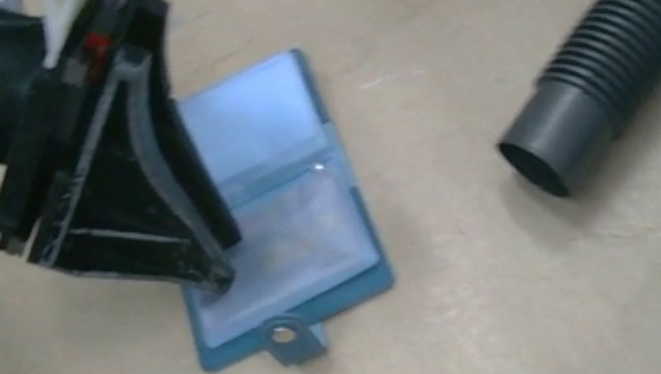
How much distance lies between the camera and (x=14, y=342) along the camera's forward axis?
1.347ft

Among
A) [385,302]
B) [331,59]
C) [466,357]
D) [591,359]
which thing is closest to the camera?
[591,359]

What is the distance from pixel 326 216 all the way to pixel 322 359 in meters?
0.07

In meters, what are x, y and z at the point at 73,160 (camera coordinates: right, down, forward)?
(-0.097, -0.009, 0.289)

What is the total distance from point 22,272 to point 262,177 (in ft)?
0.51

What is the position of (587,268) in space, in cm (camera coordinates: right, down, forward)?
(11.3, 3.6, 31.2)

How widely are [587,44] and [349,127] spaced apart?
132 mm

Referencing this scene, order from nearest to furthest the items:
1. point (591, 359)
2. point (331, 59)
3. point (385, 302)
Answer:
point (591, 359)
point (385, 302)
point (331, 59)

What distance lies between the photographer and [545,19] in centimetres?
38.1

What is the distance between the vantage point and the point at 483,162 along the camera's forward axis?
0.35m

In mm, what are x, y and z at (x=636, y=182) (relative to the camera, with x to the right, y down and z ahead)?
(139, -2, 322)

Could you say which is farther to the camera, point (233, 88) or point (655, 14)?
point (233, 88)

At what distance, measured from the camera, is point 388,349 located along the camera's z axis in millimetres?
329

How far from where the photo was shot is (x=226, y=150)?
1.350 ft

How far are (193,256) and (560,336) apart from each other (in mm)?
166

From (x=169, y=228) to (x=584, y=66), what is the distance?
192 mm

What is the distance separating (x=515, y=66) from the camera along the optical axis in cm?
37.3

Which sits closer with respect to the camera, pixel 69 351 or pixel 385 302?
pixel 385 302

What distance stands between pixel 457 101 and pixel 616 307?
0.13m

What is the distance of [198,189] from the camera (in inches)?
13.69

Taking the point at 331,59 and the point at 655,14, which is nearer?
the point at 655,14

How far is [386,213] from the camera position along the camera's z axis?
362 mm

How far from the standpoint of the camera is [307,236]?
0.36 m
